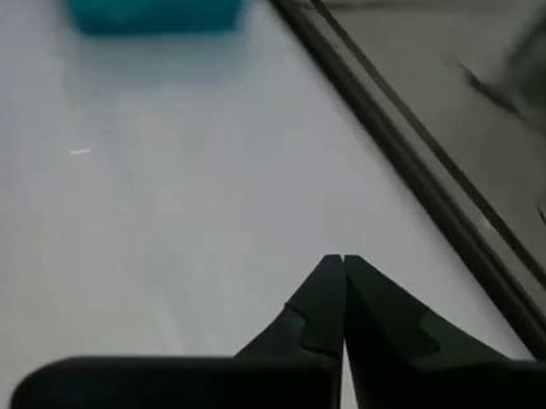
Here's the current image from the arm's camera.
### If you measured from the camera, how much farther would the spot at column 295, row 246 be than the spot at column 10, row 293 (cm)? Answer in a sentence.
Seen from the camera, the spot at column 295, row 246 lies further off than the spot at column 10, row 293 by about 6.4 cm.

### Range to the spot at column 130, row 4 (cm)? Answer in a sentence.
The depth of the spot at column 130, row 4 is 37.1 cm.

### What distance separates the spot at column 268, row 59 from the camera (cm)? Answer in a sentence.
The spot at column 268, row 59 is at a depth of 44.7 cm.

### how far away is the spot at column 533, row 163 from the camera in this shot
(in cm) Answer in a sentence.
From the lens, the spot at column 533, row 163 is about 192.7 cm away.

